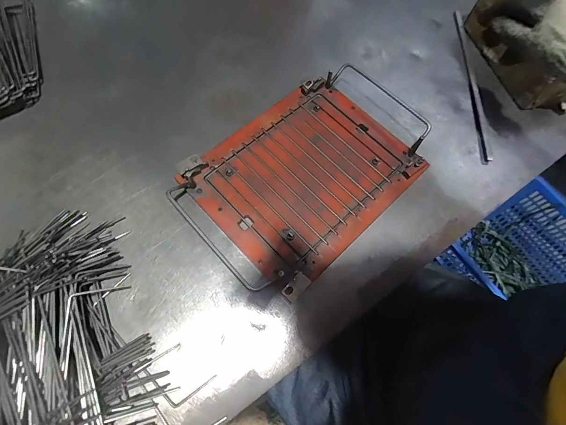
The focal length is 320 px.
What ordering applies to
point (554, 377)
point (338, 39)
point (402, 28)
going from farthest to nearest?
point (402, 28) > point (338, 39) > point (554, 377)

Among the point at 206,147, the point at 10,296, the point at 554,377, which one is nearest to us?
the point at 554,377

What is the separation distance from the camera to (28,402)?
1.096ft

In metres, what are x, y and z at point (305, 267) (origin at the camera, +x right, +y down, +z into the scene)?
(0.030, 0.074, 0.427)

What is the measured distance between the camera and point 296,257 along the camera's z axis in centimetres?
42.9

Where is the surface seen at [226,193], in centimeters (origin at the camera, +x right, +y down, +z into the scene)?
(-8.2, -2.8, 45.8)

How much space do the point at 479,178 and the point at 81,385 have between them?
2.010ft

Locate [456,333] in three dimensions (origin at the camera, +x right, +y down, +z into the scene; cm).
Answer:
(23.1, 16.2, 42.6)

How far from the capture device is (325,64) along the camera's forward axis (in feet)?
2.028

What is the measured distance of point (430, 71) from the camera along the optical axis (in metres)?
0.593

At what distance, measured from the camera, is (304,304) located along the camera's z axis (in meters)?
0.418

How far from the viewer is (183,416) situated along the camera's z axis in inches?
14.27

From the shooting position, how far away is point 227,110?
1.745ft

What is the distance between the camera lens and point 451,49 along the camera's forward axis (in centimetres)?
61.6

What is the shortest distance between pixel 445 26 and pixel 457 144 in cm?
30.2

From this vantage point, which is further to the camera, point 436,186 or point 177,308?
point 436,186

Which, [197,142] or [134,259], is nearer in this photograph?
[134,259]

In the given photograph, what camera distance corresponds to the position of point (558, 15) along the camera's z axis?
362 mm

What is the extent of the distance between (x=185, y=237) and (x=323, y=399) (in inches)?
11.83

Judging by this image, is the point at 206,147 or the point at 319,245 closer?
the point at 319,245

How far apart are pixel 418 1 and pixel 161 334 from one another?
2.524 ft

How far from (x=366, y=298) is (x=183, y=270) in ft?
0.813

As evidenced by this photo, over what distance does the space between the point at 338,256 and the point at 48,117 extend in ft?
1.663
